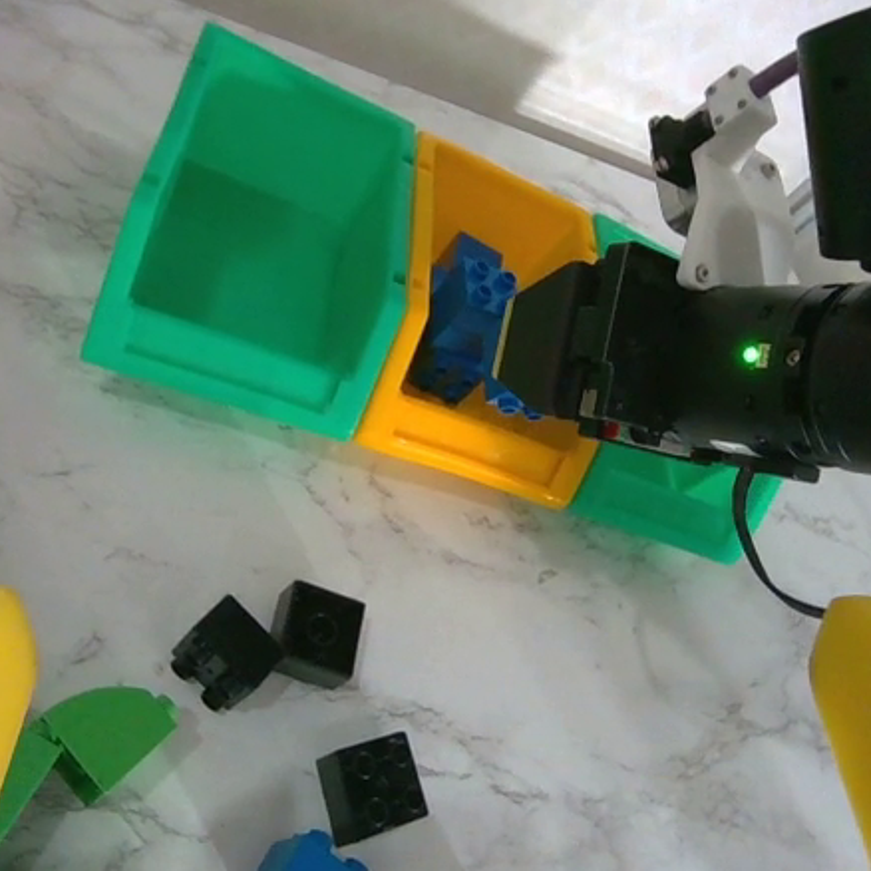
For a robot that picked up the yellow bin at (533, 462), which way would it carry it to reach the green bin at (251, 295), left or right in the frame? Left
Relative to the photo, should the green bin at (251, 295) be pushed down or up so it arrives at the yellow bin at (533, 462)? Down
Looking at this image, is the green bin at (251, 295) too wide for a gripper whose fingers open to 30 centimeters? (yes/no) No
